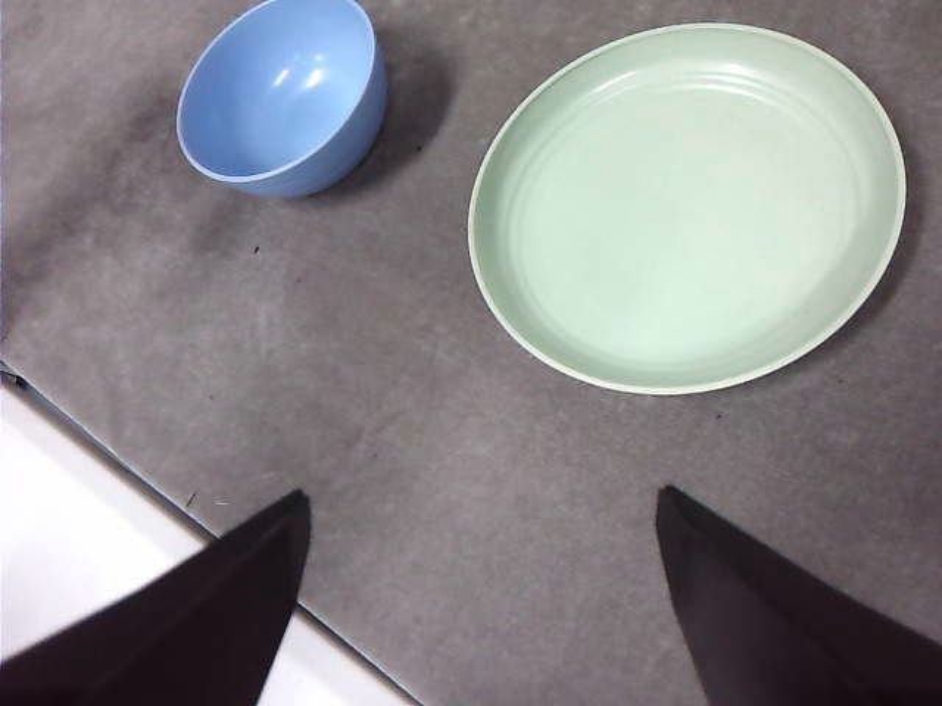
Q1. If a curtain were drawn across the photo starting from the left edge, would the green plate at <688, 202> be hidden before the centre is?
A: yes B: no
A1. B: no

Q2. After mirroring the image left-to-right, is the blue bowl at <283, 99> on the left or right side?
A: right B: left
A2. A: right

